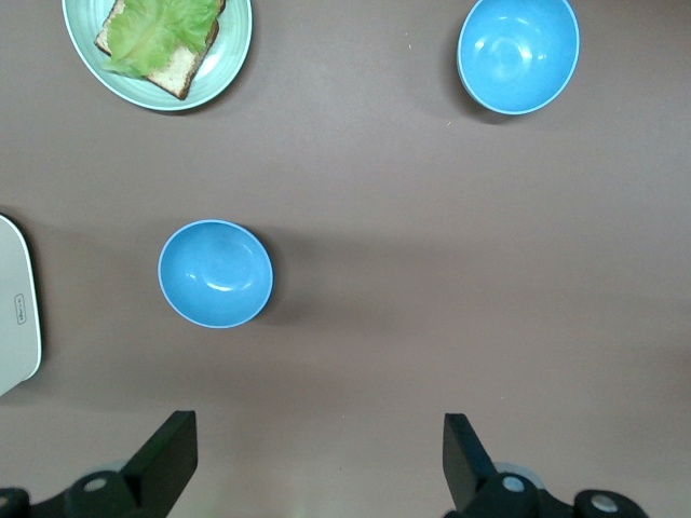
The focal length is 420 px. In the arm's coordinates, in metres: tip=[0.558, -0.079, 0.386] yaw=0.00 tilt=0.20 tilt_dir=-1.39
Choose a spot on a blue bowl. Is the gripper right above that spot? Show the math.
Blue bowl: pixel (214, 267)
Spot straight below the gripper: (329, 227)
Error right in the picture ≈ -0.150 m
Error up in the picture ≈ -0.045 m
Picture right, in the arm's axes = (cos(yaw), sin(yaw)) = (cos(0.00), sin(0.00)) = (1.000, 0.000)
Picture up, in the arm's axes = (-sin(yaw), cos(yaw)) = (0.000, 1.000)
Move = error right × picture right + error up × picture up = -0.150 × (1.000, 0.000) + (-0.045) × (0.000, 1.000) = (-0.150, -0.045) m
Target = tip + move = (0.558, -0.079) + (-0.150, -0.045) = (0.408, -0.124) m
Length of the move = √((-0.150)² + (-0.045)²) = 0.157 m
Lined up (within 0.02 m)? 0.157 ≥ 0.02, so no
